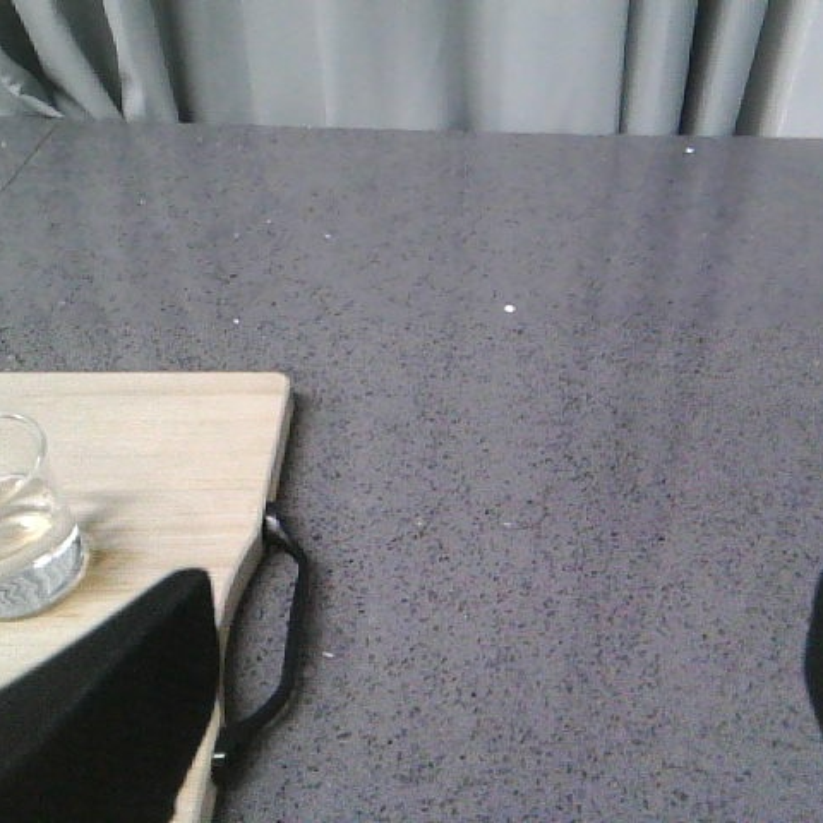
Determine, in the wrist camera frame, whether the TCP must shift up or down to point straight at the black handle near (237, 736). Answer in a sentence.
Seen from the hand camera, aiming at the black handle near (237, 736) calls for a shift down.

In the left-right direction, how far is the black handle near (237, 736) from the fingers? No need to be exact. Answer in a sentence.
Taken left-right from the claw, the black handle near (237, 736) is located 9 centimetres left.

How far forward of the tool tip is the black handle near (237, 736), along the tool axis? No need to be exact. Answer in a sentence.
The forward distance from the fingertips along the gripper's pointing direction to the black handle near (237, 736) is 13 centimetres.

